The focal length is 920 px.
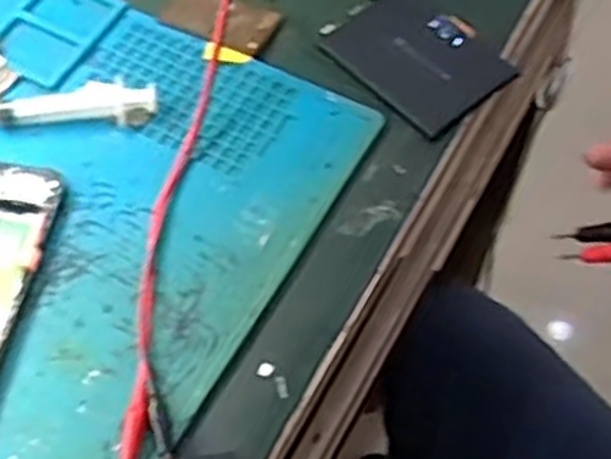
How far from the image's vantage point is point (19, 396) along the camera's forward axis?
0.387 metres

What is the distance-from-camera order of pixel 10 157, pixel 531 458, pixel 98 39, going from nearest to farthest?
pixel 10 157, pixel 98 39, pixel 531 458

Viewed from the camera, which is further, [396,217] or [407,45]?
[407,45]

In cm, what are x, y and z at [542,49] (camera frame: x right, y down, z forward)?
(16.1, -12.2, 63.3)

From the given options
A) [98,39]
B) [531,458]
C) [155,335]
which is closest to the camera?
[155,335]

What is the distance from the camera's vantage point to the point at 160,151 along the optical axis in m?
0.452

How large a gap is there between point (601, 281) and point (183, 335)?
4.249ft

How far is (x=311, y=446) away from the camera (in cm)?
52.6

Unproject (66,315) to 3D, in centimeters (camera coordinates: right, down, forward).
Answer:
(-10.6, 3.8, 40.7)

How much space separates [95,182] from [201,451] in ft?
0.480

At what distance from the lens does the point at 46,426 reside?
1.247 ft

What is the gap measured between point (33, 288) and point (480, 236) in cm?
44.7

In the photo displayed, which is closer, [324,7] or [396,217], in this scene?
[396,217]

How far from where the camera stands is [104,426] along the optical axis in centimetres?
37.9

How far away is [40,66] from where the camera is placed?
0.479 metres

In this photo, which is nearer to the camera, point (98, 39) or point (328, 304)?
point (328, 304)

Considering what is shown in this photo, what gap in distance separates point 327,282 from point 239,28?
15.5 cm

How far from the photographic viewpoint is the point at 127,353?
396 mm

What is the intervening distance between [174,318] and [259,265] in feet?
0.149

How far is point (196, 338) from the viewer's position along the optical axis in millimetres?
399

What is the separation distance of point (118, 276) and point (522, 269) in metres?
1.233

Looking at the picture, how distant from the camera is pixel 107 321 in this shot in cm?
40.5

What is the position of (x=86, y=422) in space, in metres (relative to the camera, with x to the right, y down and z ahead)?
(-0.091, 0.080, 0.381)
